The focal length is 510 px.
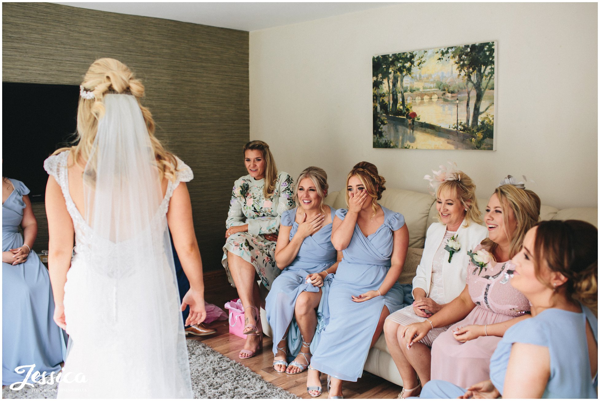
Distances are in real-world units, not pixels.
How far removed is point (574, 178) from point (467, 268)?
3.37 ft

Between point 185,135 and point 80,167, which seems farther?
point 185,135

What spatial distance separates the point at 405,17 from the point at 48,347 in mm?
3144

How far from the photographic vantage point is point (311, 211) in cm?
313

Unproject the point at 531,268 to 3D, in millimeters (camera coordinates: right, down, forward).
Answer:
(659, 193, 1452)

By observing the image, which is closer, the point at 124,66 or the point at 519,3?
the point at 124,66

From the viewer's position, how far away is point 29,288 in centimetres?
290

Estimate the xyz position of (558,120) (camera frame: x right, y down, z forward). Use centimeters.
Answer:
(150, -47, 296)

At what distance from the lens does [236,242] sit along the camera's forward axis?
10.9 feet

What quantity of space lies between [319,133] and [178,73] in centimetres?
130

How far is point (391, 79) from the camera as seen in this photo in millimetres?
3729

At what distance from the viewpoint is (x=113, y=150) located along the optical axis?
5.94 feet

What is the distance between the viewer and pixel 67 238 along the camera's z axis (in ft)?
6.11

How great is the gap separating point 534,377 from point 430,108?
246 cm

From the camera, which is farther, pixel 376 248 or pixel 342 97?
pixel 342 97

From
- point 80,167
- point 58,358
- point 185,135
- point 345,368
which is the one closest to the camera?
point 80,167

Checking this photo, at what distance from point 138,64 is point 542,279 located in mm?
3561

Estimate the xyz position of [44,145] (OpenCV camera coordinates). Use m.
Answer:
(-1.84, -0.40, 3.68)

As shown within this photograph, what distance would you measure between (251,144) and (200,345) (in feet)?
4.65

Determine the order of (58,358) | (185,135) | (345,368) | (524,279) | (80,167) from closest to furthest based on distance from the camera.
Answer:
(524,279)
(80,167)
(345,368)
(58,358)
(185,135)

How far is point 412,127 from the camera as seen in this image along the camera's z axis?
365cm

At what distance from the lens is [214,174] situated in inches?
183

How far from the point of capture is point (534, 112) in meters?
3.05
